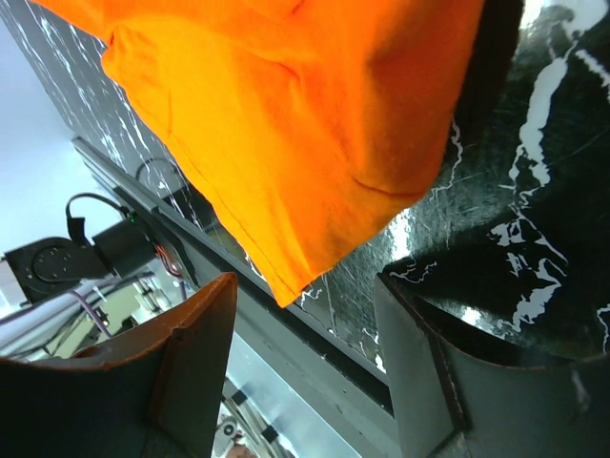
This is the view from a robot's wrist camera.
How far is it from the fingertips to the orange cloth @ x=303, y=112?
7.1 centimetres
